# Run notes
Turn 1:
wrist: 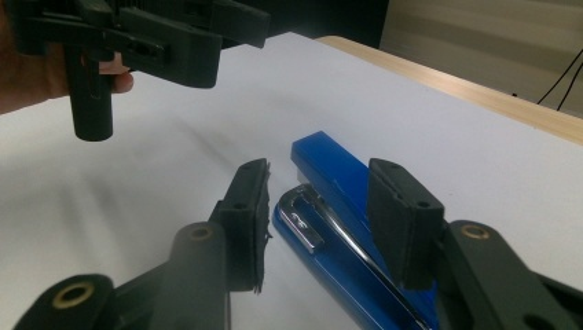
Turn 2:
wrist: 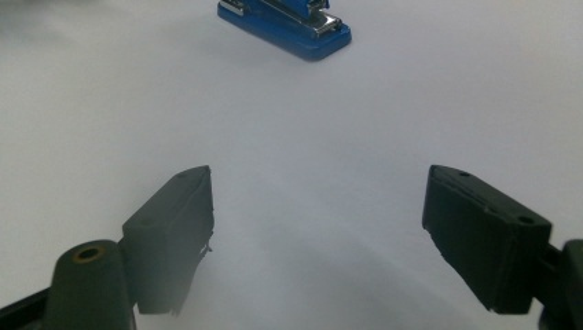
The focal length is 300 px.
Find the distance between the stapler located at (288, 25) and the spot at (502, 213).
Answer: 21.4cm
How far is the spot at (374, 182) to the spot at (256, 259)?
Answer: I'd say 7.0cm.
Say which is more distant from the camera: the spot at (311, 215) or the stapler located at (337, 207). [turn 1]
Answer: The spot at (311, 215) sits farther back.
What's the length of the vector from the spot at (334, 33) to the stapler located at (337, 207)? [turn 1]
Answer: roughly 103.5cm
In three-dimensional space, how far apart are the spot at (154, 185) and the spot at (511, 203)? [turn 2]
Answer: It comes to 15.4cm.
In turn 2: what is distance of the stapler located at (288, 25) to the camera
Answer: The camera is 23.6cm from the stapler located at (288, 25).
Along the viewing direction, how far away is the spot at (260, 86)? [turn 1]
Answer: It's 37.2cm away.
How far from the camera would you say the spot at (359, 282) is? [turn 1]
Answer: That's 15.5cm.
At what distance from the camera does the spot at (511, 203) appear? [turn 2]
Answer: Somewhere near 7.1cm.
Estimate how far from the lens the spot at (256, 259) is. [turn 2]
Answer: It's roughly 13.1cm from the lens.
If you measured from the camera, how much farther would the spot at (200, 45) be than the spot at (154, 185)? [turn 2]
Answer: It's 9.2cm deeper.
